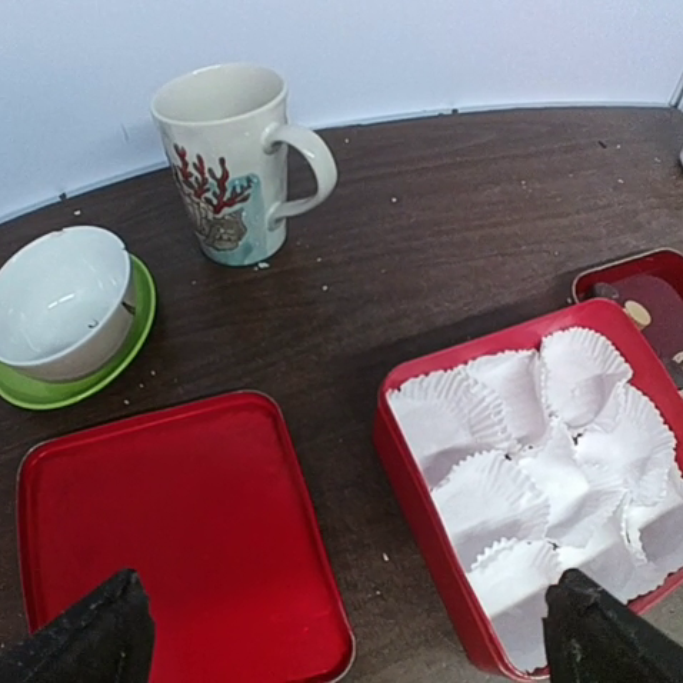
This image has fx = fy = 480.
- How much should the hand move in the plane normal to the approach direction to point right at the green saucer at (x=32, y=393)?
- Left 22.5 cm and down 5.9 cm.
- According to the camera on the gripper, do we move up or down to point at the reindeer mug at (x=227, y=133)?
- Up.
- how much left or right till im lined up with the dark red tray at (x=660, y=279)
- Right 29.4 cm.
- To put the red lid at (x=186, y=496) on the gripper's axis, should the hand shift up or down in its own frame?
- Down.
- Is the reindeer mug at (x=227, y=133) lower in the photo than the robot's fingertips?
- No.
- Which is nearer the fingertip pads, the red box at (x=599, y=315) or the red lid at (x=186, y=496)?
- The red lid.
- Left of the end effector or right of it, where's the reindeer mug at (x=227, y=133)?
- Left.
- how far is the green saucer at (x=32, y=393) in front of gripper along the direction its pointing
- 19.0 cm.
